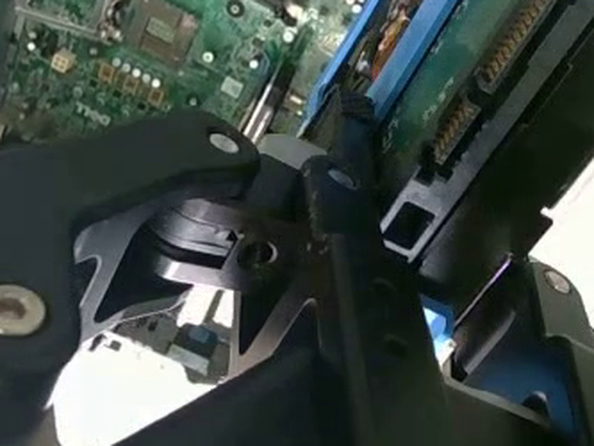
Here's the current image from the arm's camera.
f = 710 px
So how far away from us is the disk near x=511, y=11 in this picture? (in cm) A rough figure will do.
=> 11 cm.
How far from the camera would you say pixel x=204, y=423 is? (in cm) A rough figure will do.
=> 7 cm.
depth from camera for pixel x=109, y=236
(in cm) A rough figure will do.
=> 9 cm.
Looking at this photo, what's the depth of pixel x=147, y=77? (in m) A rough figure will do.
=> 0.49 m.
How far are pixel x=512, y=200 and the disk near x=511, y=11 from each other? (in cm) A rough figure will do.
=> 3 cm.
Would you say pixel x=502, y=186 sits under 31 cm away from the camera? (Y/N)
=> Y.
